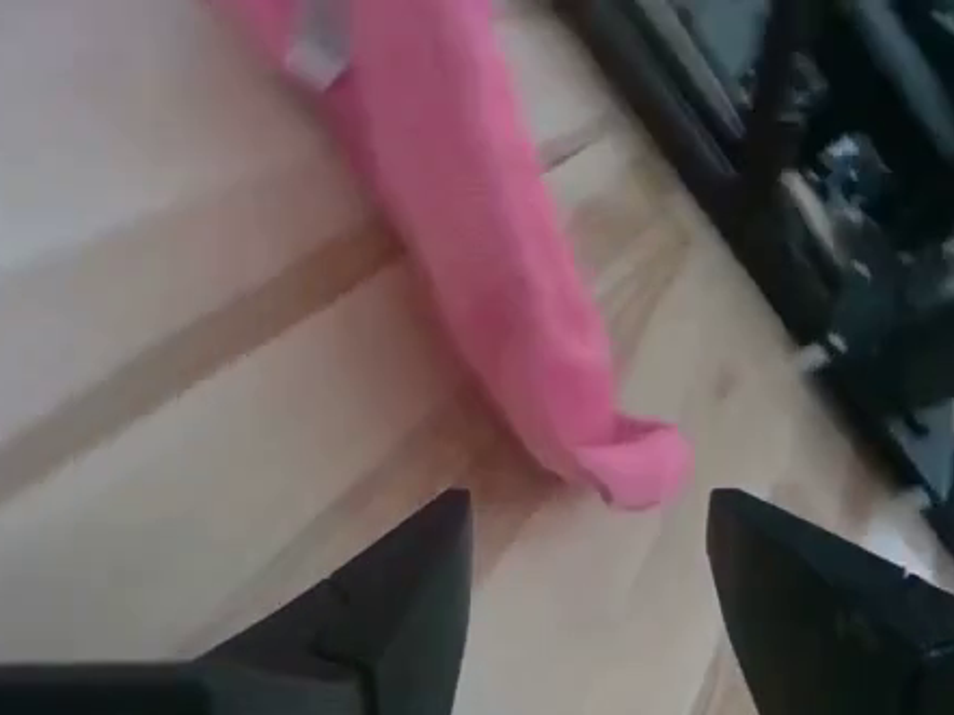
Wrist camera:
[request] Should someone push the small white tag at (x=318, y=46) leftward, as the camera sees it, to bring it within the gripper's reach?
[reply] No.
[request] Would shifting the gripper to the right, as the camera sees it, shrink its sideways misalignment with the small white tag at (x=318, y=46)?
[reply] No.
